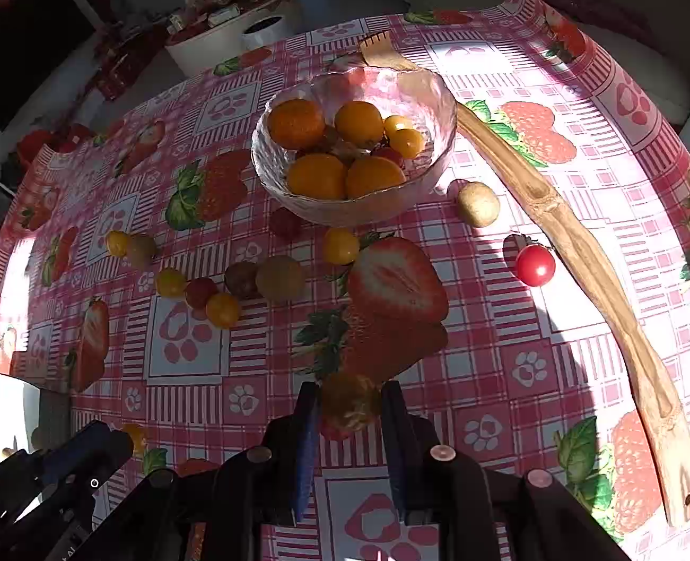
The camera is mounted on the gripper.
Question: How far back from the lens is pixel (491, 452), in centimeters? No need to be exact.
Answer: roughly 13 centimeters

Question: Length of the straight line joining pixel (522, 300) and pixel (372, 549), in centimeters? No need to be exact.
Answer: roughly 15 centimeters

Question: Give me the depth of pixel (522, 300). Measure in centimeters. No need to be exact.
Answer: roughly 16 centimeters

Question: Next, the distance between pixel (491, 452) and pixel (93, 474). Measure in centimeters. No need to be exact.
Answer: roughly 20 centimeters

